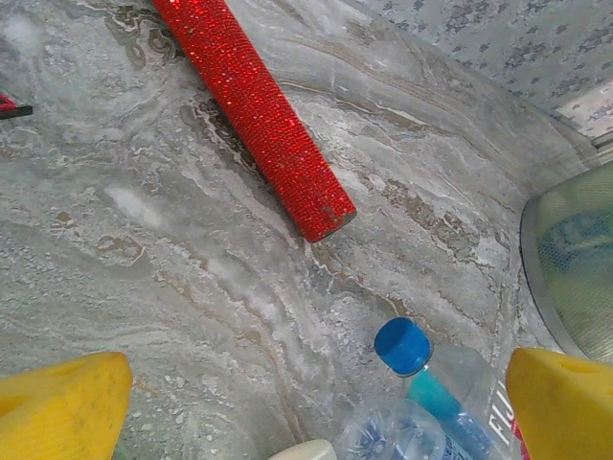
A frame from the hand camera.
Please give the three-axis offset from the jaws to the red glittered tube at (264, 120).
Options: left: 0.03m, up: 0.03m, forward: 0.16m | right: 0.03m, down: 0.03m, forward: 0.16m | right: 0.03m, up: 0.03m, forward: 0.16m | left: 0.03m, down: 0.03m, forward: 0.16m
left: 0.03m, up: 0.03m, forward: 0.16m
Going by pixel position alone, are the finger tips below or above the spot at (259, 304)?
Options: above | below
below
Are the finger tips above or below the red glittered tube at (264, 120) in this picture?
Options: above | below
below
